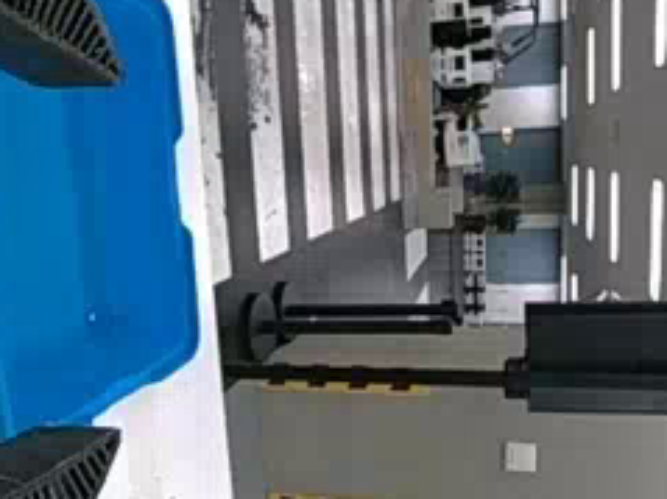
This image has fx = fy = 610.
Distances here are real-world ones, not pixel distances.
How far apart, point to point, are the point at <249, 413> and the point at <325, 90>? 86.2 inches
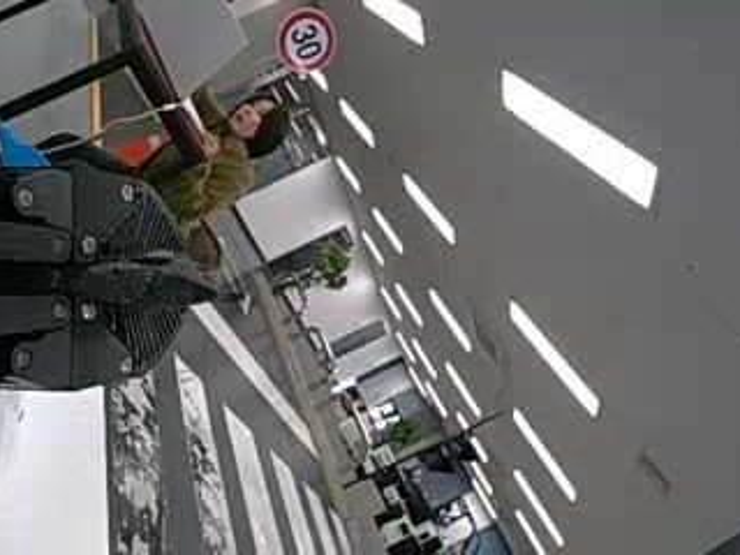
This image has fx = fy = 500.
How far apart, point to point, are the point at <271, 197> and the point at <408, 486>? 222.9 inches
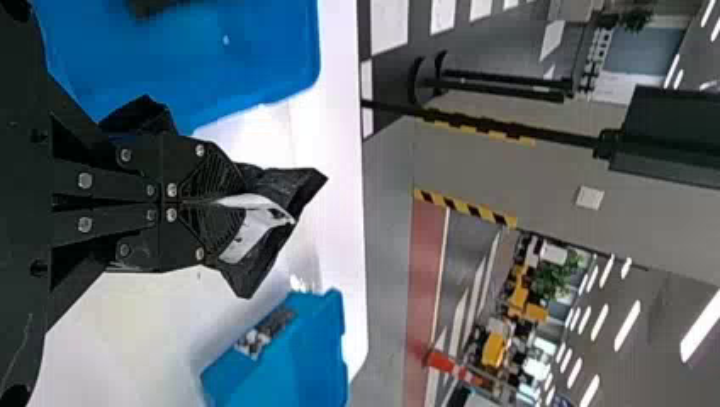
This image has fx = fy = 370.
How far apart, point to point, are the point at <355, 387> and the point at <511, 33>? 156.9 inches
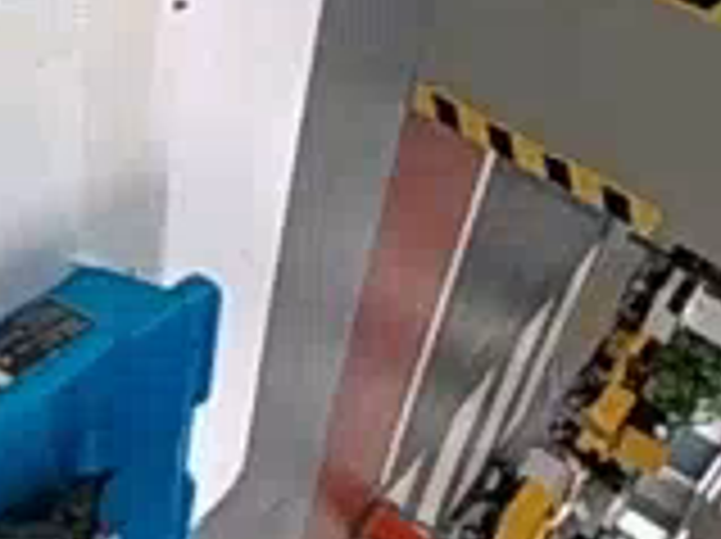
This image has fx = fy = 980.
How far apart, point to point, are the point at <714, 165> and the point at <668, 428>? 316.5 inches
